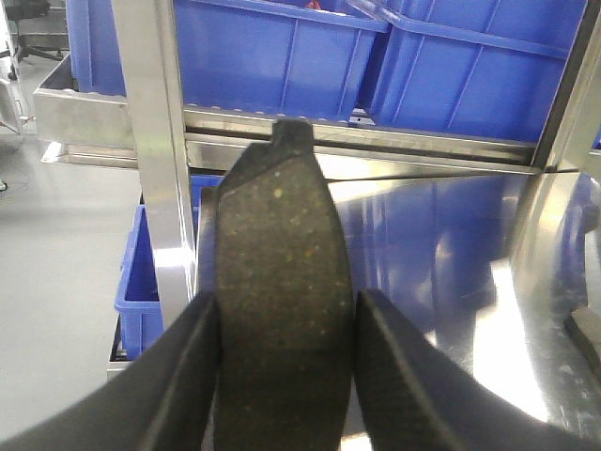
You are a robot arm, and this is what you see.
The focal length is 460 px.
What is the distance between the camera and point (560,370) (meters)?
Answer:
0.413 meters
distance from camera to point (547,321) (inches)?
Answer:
18.3 inches
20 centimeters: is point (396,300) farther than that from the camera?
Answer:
yep
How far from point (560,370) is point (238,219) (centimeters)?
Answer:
41.9 centimeters
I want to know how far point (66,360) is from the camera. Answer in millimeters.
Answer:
1387 millimeters
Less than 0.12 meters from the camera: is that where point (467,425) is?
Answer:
yep
